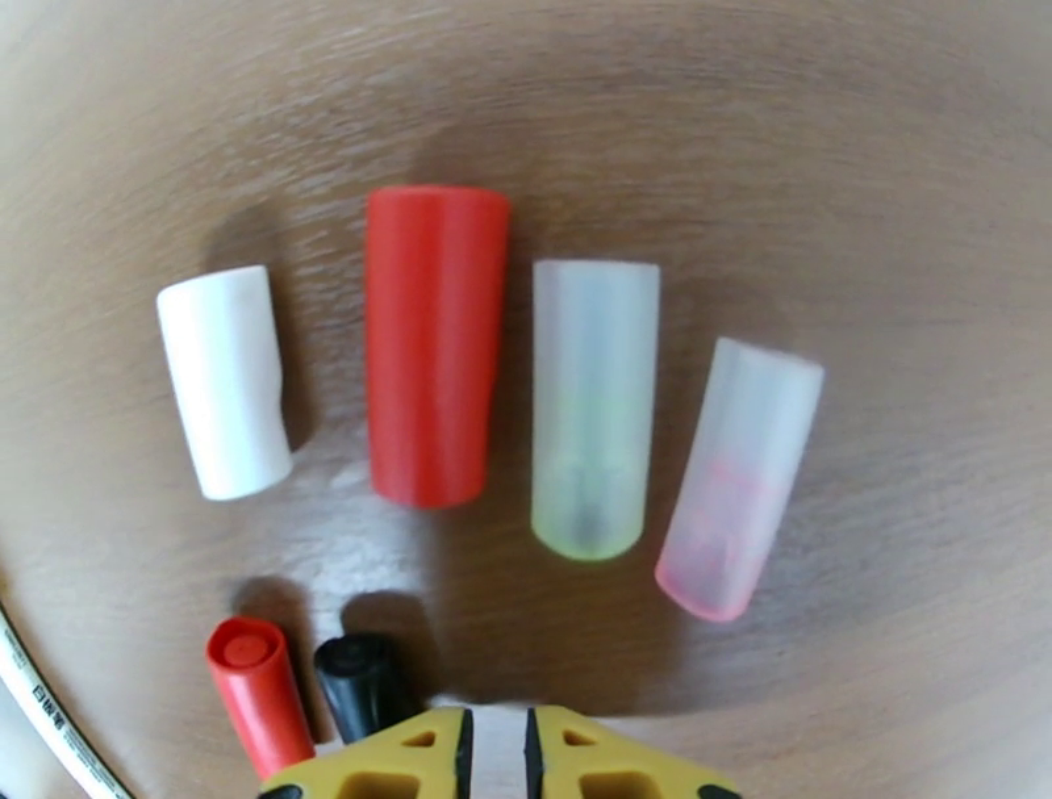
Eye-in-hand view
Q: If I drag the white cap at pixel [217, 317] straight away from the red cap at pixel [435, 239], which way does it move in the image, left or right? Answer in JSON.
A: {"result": "left"}
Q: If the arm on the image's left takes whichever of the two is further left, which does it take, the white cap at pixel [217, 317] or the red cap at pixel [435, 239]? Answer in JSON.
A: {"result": "the white cap"}
